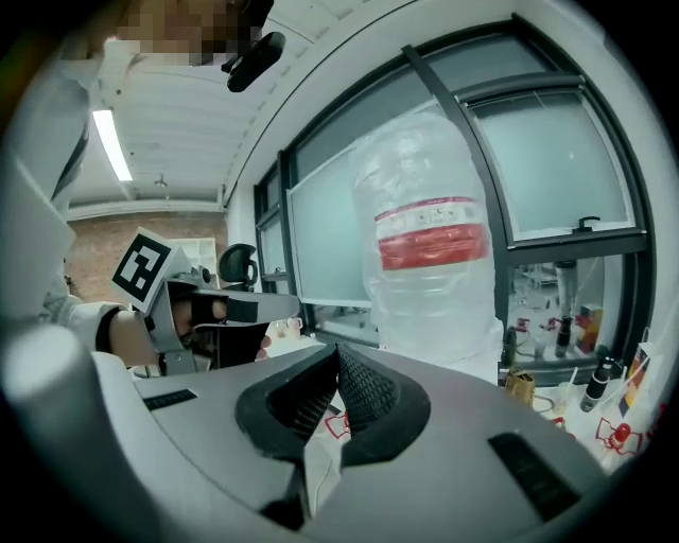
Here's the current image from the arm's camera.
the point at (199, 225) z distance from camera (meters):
2.4
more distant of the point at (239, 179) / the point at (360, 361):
point at (239, 179)
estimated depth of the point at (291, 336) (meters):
1.6
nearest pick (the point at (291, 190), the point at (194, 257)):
point at (291, 190)
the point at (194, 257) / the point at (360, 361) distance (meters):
3.4
